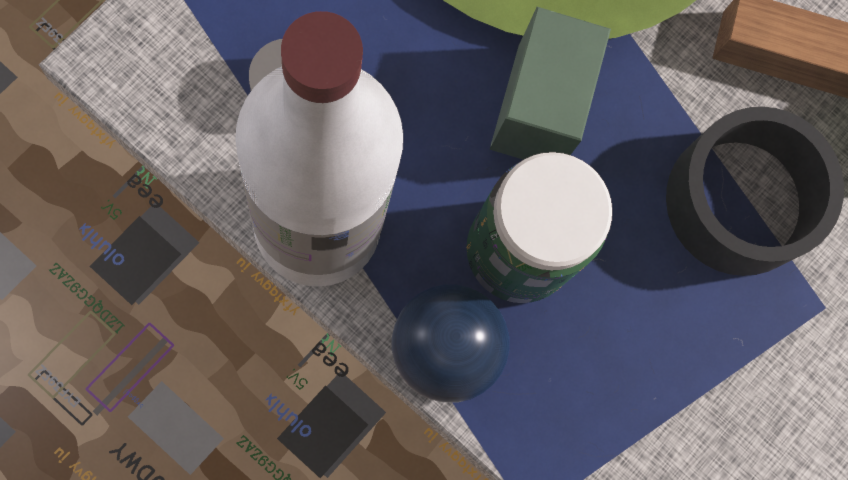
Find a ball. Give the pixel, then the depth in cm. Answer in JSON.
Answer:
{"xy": [450, 343], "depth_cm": 68.3}

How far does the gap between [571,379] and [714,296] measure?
0.10m

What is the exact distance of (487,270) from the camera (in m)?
0.72

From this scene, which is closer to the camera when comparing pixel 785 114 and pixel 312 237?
pixel 312 237

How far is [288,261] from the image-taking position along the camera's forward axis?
689 mm

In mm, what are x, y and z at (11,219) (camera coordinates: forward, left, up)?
(1351, 440, 22)

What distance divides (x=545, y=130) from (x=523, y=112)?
0.052ft

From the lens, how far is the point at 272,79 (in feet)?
1.83

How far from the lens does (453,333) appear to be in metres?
0.68

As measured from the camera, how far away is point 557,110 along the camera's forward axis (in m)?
0.71

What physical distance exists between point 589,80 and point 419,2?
13.4cm

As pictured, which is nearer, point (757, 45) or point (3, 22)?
point (757, 45)

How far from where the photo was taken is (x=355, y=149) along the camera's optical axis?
1.764 ft

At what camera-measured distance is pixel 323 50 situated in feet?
1.52

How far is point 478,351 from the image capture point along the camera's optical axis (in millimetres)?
687

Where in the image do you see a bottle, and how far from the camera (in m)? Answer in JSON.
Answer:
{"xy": [318, 154], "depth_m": 0.531}

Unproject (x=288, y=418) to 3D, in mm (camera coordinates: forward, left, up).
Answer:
(1335, 143, -188)

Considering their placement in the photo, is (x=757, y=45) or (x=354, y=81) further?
(x=757, y=45)

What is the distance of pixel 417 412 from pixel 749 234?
0.759ft
